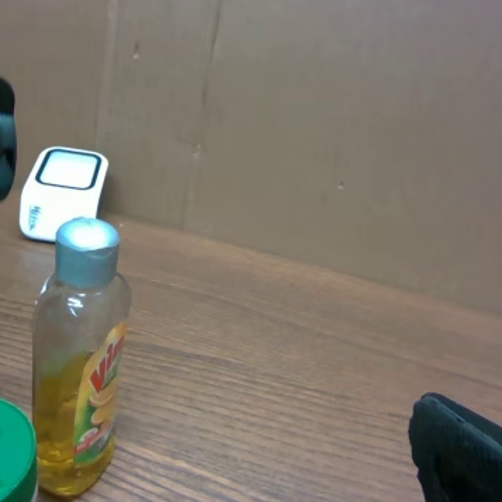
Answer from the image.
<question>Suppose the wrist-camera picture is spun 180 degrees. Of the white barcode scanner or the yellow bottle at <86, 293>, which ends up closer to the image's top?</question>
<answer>the yellow bottle</answer>
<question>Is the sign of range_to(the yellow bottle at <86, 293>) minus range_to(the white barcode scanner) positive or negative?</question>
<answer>negative</answer>
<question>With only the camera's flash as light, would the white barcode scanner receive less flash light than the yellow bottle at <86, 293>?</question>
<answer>yes</answer>
